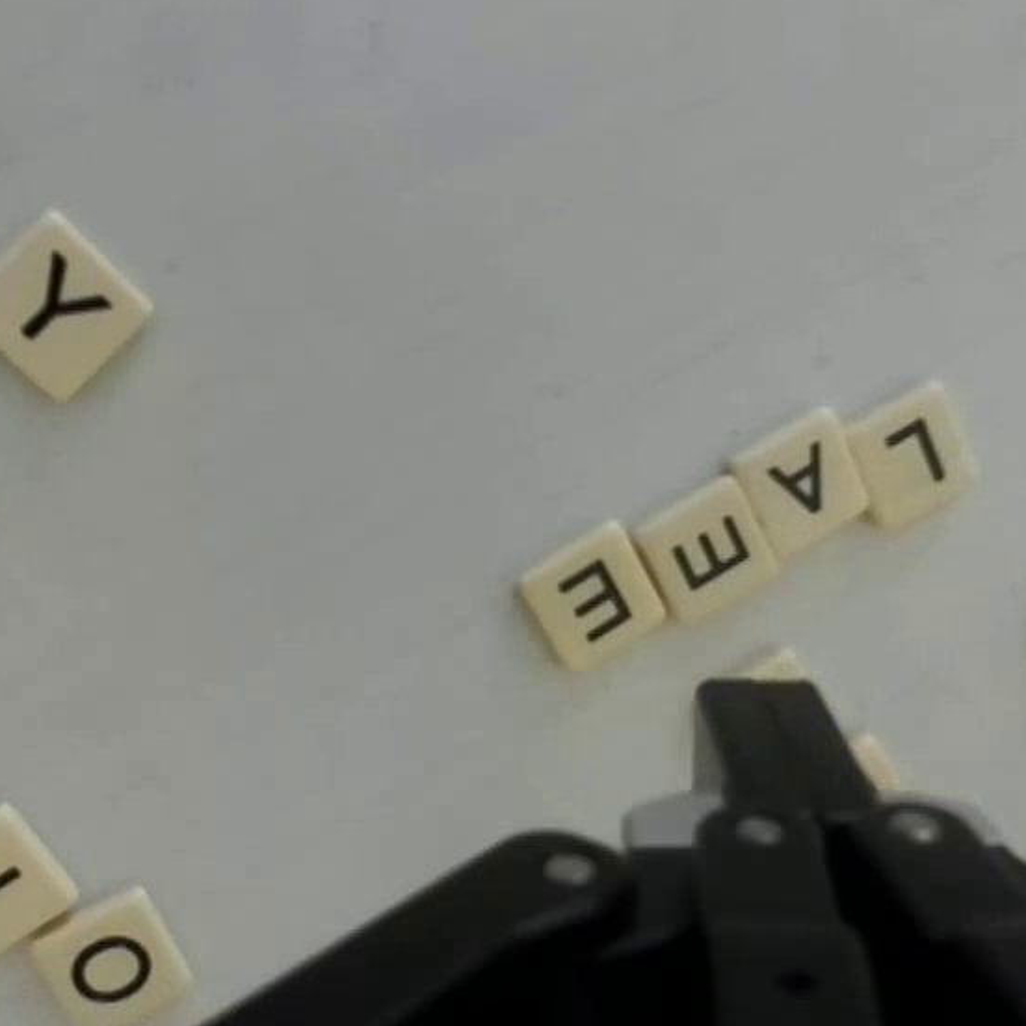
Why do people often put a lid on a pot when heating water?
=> A lid traps heat and steam, so the water boils faster.
The tile at x=802, y=486 width? Answer in millimeters. Just the number.
=> 19
What's the depth of the tile at x=802, y=486 in this frame? Answer in millimeters. Just the number.
=> 220
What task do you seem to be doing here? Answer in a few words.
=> Arranging letter tiles
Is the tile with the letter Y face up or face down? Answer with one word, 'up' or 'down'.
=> Up
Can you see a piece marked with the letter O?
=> Yes, there is one near the bottom left of the view.
